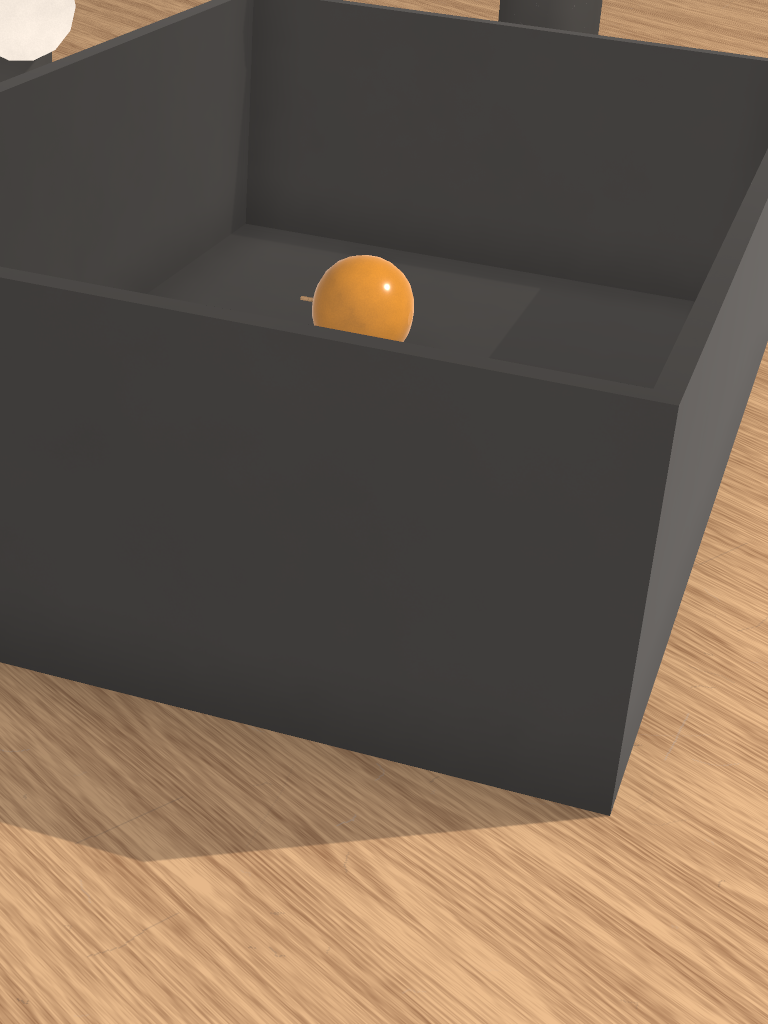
camera to point (429,119) distance pls
a) 115 cm
b) 202 cm
=> a)
Where along the depth axis is point (107,812), counting from the camera?
a) 61 cm
b) 15 cm
c) 30 cm
=> a)
Which object lies further away from the lens, point (424,638) or point (427,38)?
a) point (424,638)
b) point (427,38)
=> b)
Is point (415,448) more than 84 cm from where the picture was taken?
a) No
b) Yes
=> a)
Is point (648,761) farther from the camera than point (218,36)?
a) No
b) Yes
=> a)
For the log: distance between point (218,36) and point (427,38)?
a) 8 cm
b) 14 cm
c) 42 cm
d) 24 cm
=> b)
I need the actual distance from point (429,119) to point (107,812), not the on-screen one.
a) 134 cm
b) 67 cm
c) 95 cm
d) 48 cm
=> b)
